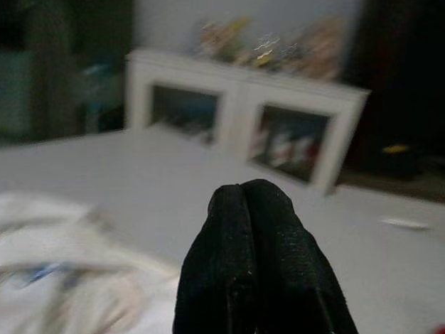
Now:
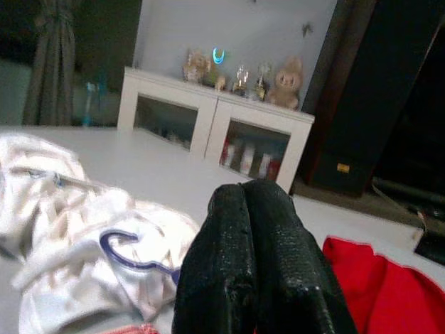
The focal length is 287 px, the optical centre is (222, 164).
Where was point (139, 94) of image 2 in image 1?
[150, 83]
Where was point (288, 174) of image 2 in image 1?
[331, 162]
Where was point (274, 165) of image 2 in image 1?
[315, 152]
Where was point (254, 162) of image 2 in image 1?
[291, 149]
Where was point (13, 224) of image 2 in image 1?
out of view
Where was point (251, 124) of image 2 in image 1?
[287, 106]
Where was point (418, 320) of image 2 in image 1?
out of view
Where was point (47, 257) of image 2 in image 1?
out of view
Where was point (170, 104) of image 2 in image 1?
[190, 89]
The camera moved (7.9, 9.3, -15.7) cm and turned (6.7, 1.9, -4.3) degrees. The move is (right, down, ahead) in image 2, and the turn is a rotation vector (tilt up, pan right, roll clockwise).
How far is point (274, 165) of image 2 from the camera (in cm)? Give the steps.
Match in image 1: (315, 152)
Lens distortion: small
With the camera's turn undone = (315, 152) rotated by (-6.7, -1.9, 4.3) degrees = (304, 192)
Parallax in x = 304 - 274 = 30 px
Pixels from centre = 304 - 222 = 82 px
Depth = (focal length · move right - pixels from centre · move ahead) / parallax = (287 · 7.9 - 82 · (-15.7)) / 30 = (2267.3 - (-1287.4)) / 30 = 3554.7 / 30 = 118.5 cm
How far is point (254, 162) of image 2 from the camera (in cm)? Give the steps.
Match in image 1: (291, 149)
Lens distortion: small
With the camera's turn undone = (291, 149) rotated by (-6.7, -1.9, 4.3) degrees = (281, 187)
Parallax in x = 281 - 254 = 27 px
Pixels from centre = 281 - 222 = 59 px
Depth = (focal length · move right - pixels from centre · move ahead) / parallax = (287 · 7.9 - 59 · (-15.7)) / 27 = (2267.3 - (-926.3)) / 27 = 3193.6 / 27 = 118.3 cm
